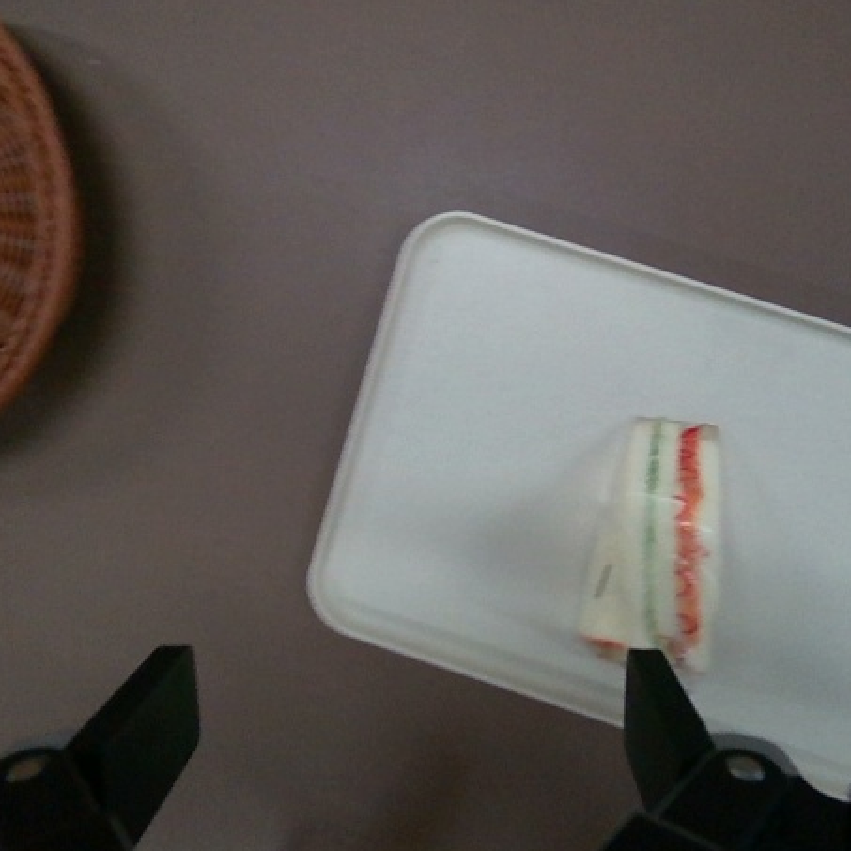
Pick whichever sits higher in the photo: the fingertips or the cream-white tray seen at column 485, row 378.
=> the cream-white tray seen at column 485, row 378
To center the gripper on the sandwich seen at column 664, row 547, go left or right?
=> right
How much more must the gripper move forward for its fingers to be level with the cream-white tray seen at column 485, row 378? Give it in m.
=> 0.283 metres
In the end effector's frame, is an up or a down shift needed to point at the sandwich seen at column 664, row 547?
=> down
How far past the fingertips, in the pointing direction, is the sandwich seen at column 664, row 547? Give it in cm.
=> 19.8 centimetres
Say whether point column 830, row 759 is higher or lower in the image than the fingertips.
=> lower
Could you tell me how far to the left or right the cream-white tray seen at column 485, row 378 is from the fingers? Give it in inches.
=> right: 0.9 inches
